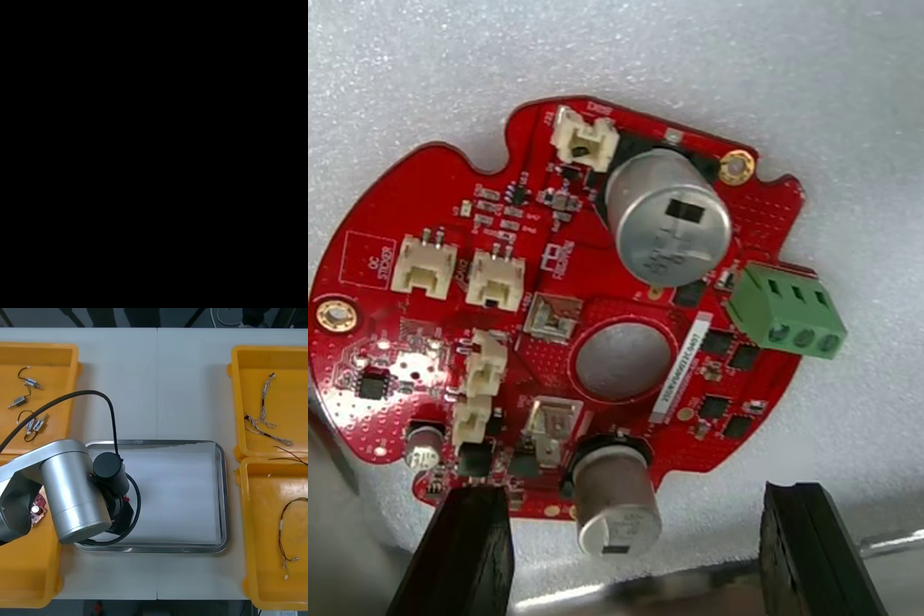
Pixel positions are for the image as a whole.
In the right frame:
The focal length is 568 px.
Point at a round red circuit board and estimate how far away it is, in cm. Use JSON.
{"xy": [436, 206], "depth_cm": 8.6}
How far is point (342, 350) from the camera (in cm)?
9.5
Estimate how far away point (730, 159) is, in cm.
9.1
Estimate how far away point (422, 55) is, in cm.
8.9
